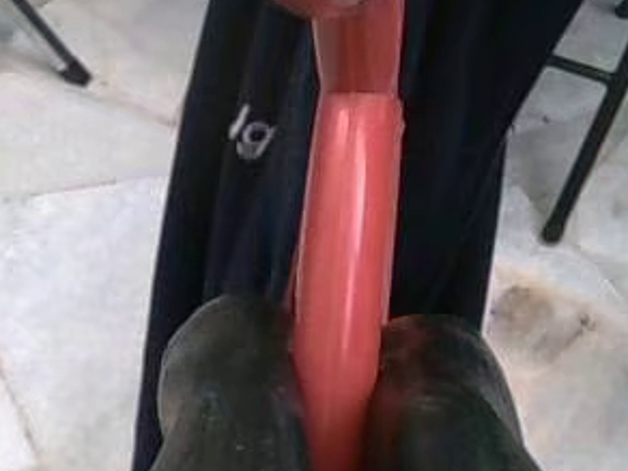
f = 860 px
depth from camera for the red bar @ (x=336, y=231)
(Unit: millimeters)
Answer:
87 millimeters.
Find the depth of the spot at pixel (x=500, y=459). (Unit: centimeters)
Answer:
6.6 centimeters.
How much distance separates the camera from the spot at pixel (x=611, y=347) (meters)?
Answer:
0.917 meters.
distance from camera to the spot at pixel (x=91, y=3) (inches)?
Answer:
43.9 inches.
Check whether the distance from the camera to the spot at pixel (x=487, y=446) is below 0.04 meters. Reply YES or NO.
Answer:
NO.
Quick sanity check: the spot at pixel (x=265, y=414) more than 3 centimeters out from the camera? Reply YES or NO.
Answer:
YES.
